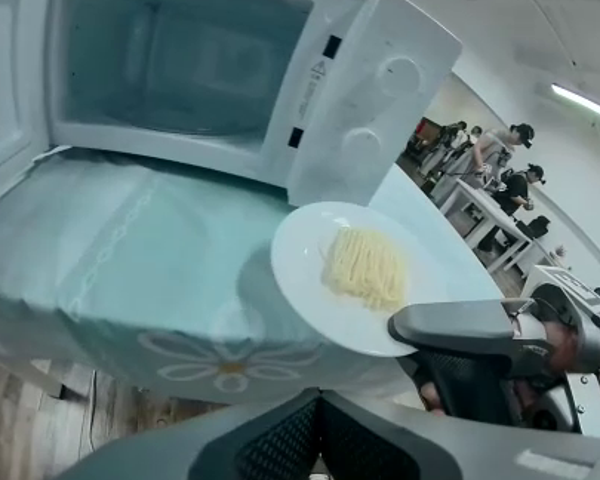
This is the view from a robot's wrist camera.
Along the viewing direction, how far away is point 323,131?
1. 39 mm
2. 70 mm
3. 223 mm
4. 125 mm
3.
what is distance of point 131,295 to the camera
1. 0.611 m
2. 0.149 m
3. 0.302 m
2.
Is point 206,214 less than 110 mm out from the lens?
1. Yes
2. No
2.
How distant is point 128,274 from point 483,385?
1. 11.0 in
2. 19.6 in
1.
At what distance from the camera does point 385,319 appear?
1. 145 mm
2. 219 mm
1.
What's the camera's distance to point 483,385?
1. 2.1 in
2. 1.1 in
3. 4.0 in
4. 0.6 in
3.
